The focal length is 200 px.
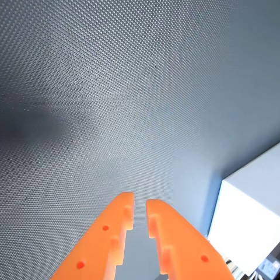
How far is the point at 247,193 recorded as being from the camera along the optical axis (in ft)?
1.140

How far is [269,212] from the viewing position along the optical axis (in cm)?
32.0

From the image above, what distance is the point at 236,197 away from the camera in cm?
36.5

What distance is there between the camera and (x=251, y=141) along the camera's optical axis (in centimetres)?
37.5

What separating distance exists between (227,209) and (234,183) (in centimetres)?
6.3

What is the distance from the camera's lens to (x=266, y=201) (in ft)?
1.093

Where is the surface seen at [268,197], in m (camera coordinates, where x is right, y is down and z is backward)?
(0.212, 0.096, -0.339)

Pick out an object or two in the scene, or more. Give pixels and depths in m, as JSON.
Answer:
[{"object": "box", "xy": [264, 204], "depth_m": 0.329}]

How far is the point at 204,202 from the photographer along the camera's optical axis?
37.7 centimetres

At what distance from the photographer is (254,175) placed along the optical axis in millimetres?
386

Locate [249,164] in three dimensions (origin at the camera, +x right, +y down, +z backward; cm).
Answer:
(21.6, 4.9, -40.8)

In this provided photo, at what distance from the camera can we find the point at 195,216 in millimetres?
380
